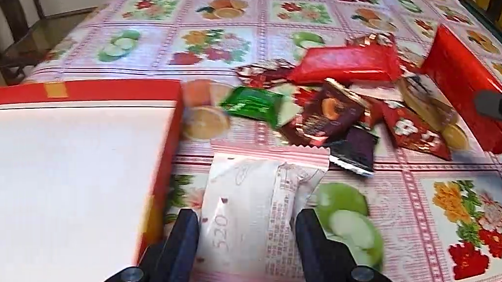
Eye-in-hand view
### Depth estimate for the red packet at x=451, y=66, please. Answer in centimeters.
18.2 centimeters.

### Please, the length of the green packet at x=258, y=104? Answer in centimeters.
I'd put the green packet at x=258, y=104 at 4.7 centimeters.

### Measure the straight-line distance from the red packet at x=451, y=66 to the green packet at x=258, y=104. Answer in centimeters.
It's about 16.3 centimeters.

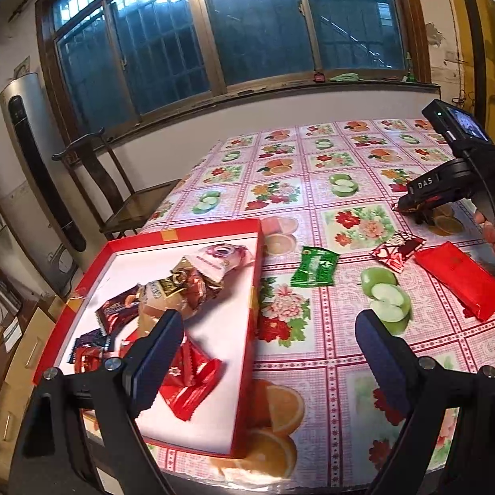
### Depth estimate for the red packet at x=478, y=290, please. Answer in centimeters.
17.6 centimeters.

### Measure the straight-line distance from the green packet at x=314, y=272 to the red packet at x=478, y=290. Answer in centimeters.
It's about 17.8 centimeters.

